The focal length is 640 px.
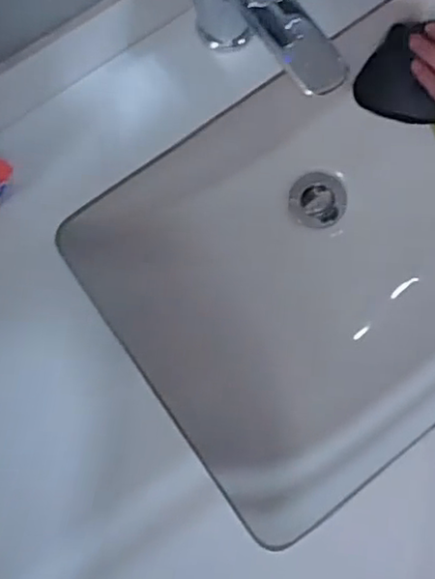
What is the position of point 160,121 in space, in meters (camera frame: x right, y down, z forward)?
(-0.046, -0.140, 0.523)

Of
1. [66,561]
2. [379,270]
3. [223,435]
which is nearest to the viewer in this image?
[66,561]

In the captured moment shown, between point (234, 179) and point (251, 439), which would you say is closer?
point (251, 439)

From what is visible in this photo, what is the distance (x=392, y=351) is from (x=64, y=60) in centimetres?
38.7

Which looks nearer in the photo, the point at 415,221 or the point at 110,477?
the point at 110,477

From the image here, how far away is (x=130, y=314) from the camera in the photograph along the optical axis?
1.947ft

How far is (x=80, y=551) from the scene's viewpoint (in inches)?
19.37

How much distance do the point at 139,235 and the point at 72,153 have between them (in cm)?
11.4

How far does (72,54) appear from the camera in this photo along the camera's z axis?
0.54 meters

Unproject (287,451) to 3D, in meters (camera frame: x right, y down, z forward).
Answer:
(0.061, 0.133, 0.551)

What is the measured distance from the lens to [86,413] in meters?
0.51

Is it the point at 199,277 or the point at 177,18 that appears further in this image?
the point at 199,277

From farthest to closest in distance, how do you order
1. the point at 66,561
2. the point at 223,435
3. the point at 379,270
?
1. the point at 379,270
2. the point at 223,435
3. the point at 66,561

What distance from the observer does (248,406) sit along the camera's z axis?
0.57 meters

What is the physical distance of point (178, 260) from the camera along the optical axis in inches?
24.49

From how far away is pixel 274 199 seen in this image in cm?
64.9

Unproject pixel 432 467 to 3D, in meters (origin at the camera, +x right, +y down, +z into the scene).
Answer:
(0.186, 0.151, 0.552)

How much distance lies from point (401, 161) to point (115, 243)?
29.6 cm

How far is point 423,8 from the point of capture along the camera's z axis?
0.56 meters

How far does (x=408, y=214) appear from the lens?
62.5 centimetres

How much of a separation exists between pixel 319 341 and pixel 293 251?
0.10 m

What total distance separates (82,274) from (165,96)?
175 millimetres

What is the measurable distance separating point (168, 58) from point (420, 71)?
250mm
